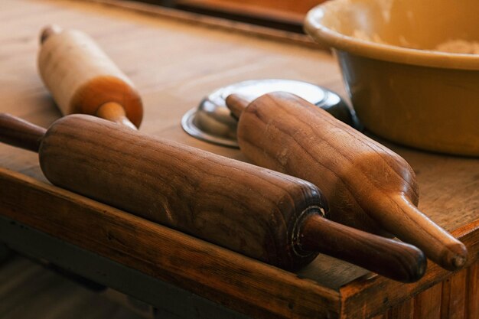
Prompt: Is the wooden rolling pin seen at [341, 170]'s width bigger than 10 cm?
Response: no

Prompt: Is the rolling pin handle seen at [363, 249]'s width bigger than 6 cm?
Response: no

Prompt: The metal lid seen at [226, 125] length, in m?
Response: around 0.206 m

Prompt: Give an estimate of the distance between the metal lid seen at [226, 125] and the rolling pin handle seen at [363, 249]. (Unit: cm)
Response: About 47.9 cm, straight-line.

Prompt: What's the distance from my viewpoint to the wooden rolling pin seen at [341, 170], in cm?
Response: Maybe 108.3 cm.

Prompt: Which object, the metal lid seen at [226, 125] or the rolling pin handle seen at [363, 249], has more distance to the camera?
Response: That would be the metal lid.

